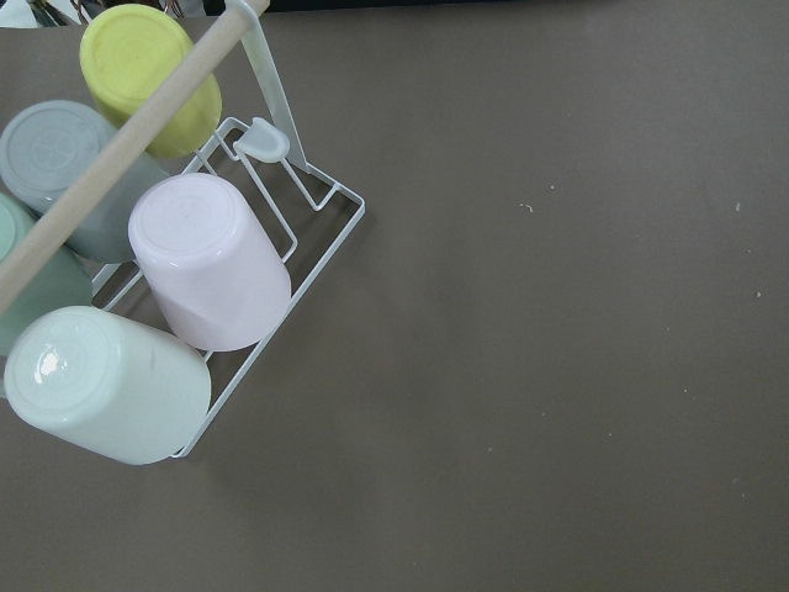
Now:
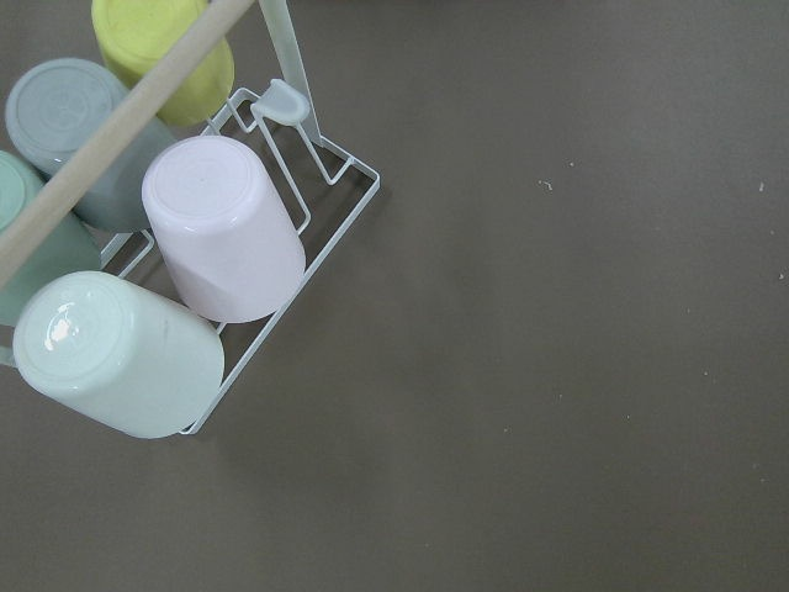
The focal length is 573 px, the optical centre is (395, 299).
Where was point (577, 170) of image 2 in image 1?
[557, 193]
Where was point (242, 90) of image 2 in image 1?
[230, 120]
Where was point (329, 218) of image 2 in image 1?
[316, 242]
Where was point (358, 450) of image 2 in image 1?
[345, 471]
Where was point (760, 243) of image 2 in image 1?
[736, 261]
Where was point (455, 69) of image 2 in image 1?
[437, 96]
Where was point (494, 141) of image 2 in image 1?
[476, 165]
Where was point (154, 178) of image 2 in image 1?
[140, 216]
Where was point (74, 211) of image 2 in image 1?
[65, 245]
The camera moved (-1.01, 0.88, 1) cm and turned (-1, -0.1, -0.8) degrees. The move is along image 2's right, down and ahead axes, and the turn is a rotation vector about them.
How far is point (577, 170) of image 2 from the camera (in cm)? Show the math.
Match in image 1: (557, 193)
Lens distortion: small
With the camera's turn undone = (557, 193) rotated by (1, 0.1, 0.8) degrees = (560, 185)
Shift in x = 560 − 577 = -17 px
Pixels from centre = 560 − 395 = 165 px
Depth = (focal length × move right − pixels from centre × move ahead) / shift = (573 × (-1.01) − 165 × 1) / (-17) = (-578.73 − 165) / (-17) = -743.73 / (-17) = 43.7 cm
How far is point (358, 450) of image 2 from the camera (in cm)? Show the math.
Match in image 1: (345, 471)
Lens distortion: small
With the camera's turn undone = (345, 471) rotated by (1, 0.1, 0.8) degrees = (344, 459)
Shift in x = 344 − 358 = -14 px
Pixels from centre = 344 − 395 = -51 px
Depth = (focal length × move right − pixels from centre × move ahead) / shift = (573 × (-1.01) − (-51) × 1) / (-14) = (-578.73 − (-51)) / (-14) = -527.73 / (-14) = 37.7 cm
